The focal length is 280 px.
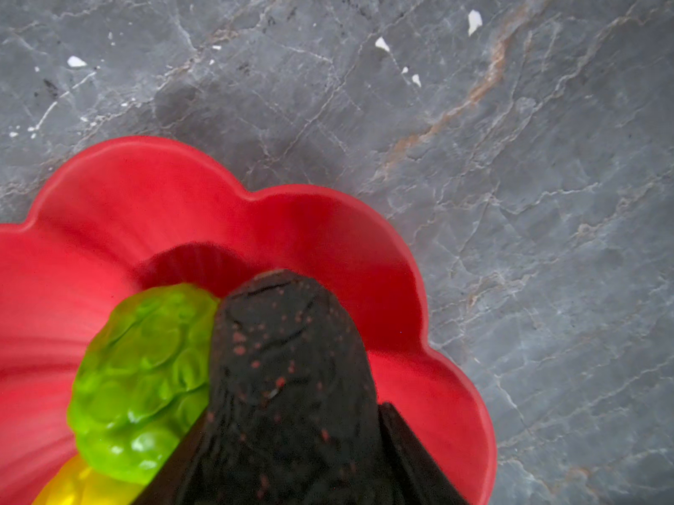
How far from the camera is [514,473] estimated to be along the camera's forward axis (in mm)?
184

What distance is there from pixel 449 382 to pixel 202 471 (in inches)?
3.73

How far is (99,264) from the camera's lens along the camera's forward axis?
4.86 inches

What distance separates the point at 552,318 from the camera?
0.176 meters

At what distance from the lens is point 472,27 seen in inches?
6.11

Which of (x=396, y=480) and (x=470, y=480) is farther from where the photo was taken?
(x=470, y=480)

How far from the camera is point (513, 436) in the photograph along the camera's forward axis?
0.595ft

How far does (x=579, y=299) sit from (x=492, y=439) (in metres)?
0.103

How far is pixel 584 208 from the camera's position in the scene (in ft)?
0.562

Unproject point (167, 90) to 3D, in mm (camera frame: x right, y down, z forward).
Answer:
(-91, -81, 141)

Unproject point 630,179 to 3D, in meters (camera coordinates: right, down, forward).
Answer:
(0.155, -0.037, 0.172)

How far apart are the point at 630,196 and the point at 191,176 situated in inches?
8.83

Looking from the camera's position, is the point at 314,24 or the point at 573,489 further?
the point at 573,489

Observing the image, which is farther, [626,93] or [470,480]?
[626,93]

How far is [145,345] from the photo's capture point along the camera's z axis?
10.4 cm

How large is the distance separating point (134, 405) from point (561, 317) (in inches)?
8.50

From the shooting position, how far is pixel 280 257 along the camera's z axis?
13.3 cm
